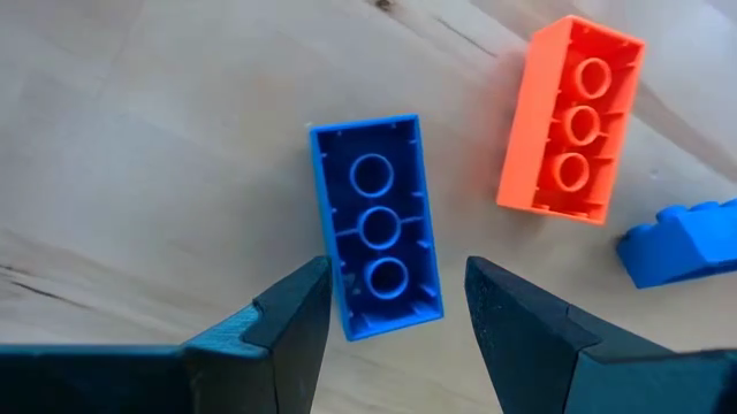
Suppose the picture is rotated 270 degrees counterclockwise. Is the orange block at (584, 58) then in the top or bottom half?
bottom
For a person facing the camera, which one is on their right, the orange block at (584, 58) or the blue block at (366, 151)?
the blue block
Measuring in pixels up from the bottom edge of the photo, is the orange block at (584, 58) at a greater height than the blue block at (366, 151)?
yes
